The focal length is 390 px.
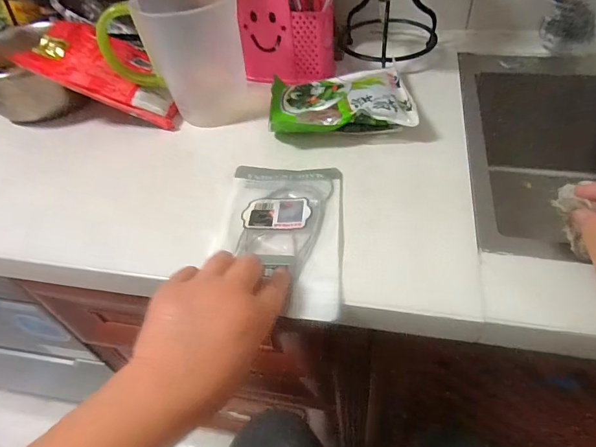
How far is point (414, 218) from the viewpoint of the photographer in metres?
0.427

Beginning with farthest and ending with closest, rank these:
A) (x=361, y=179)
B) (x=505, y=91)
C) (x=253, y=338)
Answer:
(x=505, y=91) > (x=361, y=179) > (x=253, y=338)

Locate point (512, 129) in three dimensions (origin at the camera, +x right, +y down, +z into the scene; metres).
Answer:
(0.406, -0.178, 0.712)

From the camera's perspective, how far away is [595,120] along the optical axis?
2.079 ft

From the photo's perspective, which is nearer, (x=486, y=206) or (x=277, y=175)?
(x=486, y=206)

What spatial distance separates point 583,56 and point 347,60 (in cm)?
38.9

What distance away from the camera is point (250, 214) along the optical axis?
437mm

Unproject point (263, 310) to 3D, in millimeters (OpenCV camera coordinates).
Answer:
(-26, 66, 295)

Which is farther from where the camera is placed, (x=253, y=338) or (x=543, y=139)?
(x=543, y=139)

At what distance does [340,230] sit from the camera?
0.411m

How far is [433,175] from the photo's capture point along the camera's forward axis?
1.520ft

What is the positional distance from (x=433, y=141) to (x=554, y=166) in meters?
0.349

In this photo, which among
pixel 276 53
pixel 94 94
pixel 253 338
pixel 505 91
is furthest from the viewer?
pixel 505 91

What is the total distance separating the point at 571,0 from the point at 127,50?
70.3 cm

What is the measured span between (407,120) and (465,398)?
371 mm

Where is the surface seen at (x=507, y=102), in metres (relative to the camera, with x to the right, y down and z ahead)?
(0.387, -0.223, 0.697)

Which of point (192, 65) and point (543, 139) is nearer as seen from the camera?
point (192, 65)

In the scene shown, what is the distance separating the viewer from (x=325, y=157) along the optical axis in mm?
504

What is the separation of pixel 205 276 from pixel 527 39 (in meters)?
0.686

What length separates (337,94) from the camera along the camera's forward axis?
0.551 metres

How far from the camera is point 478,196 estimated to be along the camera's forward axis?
431 mm

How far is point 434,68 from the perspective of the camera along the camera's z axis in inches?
24.66

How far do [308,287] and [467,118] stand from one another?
351 millimetres
